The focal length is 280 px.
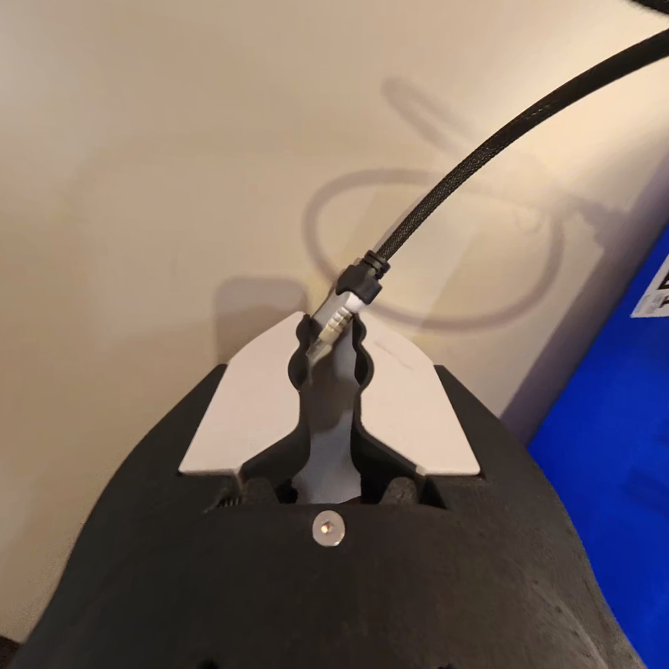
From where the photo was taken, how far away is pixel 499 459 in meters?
0.065

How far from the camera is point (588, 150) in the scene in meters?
0.152

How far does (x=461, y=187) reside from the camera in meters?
0.150

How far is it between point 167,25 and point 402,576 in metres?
0.228

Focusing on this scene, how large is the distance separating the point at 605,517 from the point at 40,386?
26.3 centimetres

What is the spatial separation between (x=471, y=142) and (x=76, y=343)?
0.231 metres

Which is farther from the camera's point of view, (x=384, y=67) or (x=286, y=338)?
(x=384, y=67)

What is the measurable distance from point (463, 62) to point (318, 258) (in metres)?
0.125

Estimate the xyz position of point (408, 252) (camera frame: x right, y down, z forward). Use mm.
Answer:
(40, -44, 151)

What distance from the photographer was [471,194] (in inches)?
5.92

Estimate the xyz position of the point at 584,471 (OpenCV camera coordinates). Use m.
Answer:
(0.110, 0.060, 0.124)

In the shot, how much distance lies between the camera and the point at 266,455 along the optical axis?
6.6 centimetres

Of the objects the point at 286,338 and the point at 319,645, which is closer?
the point at 319,645

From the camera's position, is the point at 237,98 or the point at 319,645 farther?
the point at 237,98

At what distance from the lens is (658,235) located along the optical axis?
0.157 m

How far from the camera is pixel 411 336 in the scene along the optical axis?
0.155 metres

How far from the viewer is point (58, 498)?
5.90 inches
